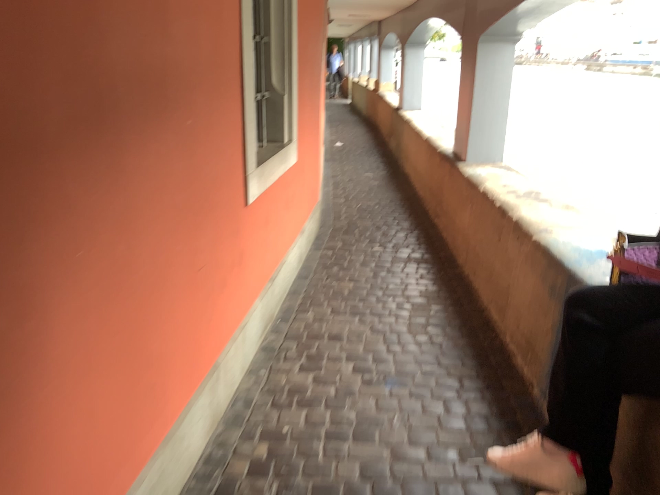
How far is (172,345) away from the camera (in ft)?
5.60

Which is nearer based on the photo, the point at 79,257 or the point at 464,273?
the point at 79,257

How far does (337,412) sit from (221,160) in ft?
3.59

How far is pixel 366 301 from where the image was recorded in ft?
10.6

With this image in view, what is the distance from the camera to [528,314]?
7.70 ft

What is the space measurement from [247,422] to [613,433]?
4.17 feet

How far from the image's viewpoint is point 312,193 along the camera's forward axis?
4316mm

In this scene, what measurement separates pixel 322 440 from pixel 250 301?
0.79 metres

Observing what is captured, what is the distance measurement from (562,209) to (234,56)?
1.83 metres

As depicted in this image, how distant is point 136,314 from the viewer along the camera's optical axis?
1447 millimetres

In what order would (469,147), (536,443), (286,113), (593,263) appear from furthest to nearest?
(469,147)
(286,113)
(593,263)
(536,443)

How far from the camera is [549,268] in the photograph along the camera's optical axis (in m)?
2.19

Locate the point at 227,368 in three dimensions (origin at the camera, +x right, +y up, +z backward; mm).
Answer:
(-400, -495, -2260)

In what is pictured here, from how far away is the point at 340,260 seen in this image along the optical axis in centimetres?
388

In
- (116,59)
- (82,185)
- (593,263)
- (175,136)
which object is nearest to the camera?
(82,185)

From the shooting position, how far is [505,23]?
348cm

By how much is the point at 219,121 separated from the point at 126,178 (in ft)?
2.32

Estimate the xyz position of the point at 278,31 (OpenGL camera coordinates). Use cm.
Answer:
(-25, 116, -295)

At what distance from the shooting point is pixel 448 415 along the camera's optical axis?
7.30 feet

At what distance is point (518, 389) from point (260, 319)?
1.25m

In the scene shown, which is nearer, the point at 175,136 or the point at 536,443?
the point at 536,443

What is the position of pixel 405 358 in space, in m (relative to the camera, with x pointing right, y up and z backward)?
(0.38, -0.53, -2.64)

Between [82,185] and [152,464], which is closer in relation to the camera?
[82,185]
